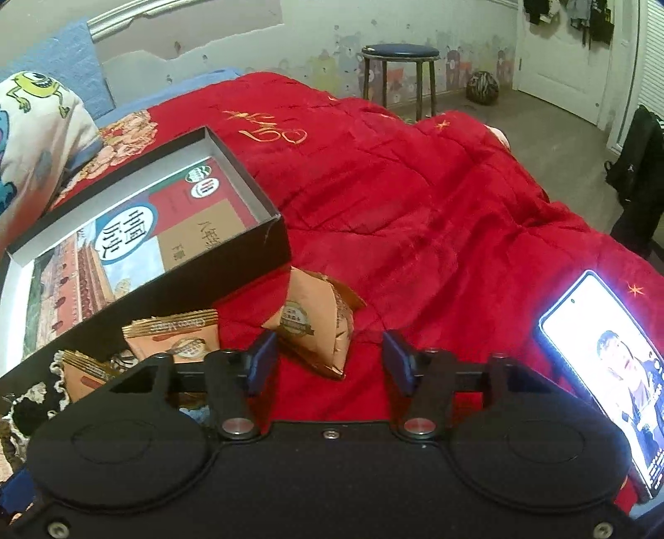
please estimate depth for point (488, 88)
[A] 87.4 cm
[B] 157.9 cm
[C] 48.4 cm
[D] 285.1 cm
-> [B] 157.9 cm
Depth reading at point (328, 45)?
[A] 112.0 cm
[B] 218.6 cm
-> [A] 112.0 cm
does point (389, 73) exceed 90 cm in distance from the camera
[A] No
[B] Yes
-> [B] Yes
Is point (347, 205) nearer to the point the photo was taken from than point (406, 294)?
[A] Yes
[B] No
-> [B] No
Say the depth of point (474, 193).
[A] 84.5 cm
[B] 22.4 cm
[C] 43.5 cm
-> [B] 22.4 cm
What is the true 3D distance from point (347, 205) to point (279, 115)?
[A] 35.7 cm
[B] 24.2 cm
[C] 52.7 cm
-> [B] 24.2 cm
